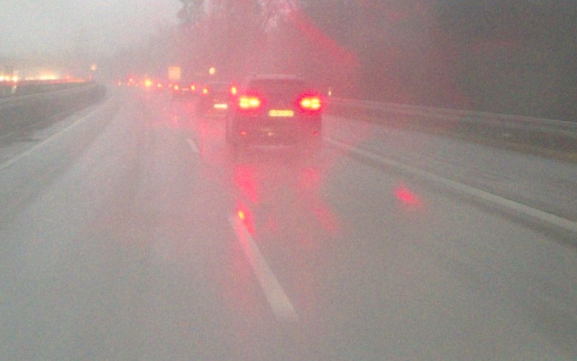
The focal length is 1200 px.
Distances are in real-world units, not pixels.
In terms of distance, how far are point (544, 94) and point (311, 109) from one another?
1828 centimetres

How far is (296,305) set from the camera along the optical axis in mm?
8531

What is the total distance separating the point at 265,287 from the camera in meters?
8.71

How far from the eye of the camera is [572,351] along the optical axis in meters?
6.85

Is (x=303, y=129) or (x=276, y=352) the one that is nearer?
(x=276, y=352)

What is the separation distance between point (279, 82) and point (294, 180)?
184 cm

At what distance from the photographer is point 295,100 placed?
76.8ft

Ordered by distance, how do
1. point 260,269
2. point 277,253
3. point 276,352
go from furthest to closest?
point 277,253, point 260,269, point 276,352

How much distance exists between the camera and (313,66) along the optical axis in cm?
2344

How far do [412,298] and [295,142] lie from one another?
1523 cm

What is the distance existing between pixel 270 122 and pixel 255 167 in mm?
901

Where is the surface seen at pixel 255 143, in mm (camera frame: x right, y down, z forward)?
(-662, -695, 23542)

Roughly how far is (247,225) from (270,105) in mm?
10775

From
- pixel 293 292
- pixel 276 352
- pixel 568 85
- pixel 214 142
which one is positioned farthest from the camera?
pixel 568 85

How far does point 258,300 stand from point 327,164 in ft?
50.2

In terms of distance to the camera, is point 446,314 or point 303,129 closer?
point 446,314

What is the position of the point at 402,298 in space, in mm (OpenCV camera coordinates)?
(782, 769, 8457)

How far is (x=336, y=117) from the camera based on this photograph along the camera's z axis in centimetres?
2357

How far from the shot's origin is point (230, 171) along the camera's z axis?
2348cm

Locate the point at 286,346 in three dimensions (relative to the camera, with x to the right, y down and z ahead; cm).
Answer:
(-2, 92, 713)

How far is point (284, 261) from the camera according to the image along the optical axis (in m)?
9.80

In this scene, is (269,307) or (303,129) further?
(303,129)

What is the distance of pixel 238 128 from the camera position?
23.5 metres
